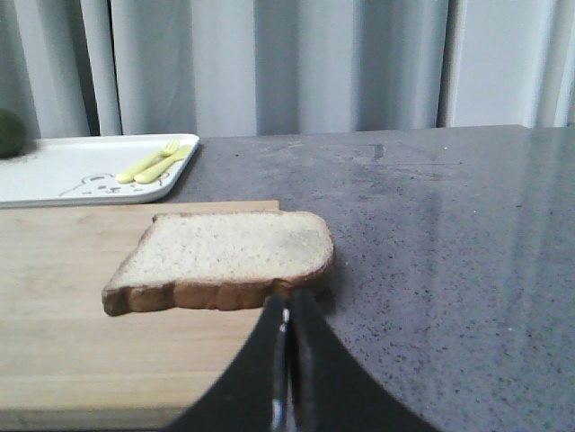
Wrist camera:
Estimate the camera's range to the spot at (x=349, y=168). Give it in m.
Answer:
0.555 metres
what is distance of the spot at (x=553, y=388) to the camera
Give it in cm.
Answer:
21.9 centimetres
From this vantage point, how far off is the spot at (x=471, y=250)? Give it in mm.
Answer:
349 millimetres
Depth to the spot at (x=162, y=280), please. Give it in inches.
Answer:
10.5 inches
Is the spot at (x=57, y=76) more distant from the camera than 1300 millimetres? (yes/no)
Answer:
No
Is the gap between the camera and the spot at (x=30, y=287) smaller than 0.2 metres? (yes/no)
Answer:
No
